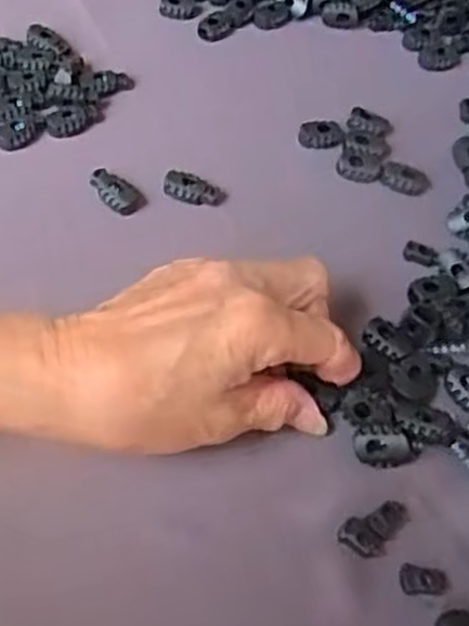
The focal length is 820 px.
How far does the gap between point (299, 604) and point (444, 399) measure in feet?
0.38

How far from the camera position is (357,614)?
33.5 cm

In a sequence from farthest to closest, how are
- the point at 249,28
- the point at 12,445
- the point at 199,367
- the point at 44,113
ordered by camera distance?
the point at 249,28 > the point at 44,113 > the point at 12,445 > the point at 199,367

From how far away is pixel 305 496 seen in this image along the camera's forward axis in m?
0.35

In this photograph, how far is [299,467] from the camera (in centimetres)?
35.9

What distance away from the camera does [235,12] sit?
19.87 inches

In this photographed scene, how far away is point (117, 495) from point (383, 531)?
0.345 ft

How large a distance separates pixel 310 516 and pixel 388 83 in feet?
0.89

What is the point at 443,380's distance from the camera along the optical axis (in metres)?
0.39

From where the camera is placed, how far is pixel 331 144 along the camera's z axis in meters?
0.46

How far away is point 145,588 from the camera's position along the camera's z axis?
1.068 feet

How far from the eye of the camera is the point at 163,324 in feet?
1.02

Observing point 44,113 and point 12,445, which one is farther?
point 44,113

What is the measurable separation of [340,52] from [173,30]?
0.342 ft

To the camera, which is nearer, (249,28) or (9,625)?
(9,625)

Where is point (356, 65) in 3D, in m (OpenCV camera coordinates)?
(0.075, -0.152, 0.502)

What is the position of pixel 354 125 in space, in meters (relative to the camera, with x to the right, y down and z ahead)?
(0.067, -0.107, 0.467)

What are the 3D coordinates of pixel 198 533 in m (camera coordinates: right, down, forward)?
(-0.015, 0.085, 0.339)

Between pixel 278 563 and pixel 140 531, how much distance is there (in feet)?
0.18

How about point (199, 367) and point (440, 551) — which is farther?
point (440, 551)

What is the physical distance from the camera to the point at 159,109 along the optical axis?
1.515 feet

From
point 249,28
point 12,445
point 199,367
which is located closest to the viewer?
point 199,367

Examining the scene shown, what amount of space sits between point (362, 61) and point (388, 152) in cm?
7.9
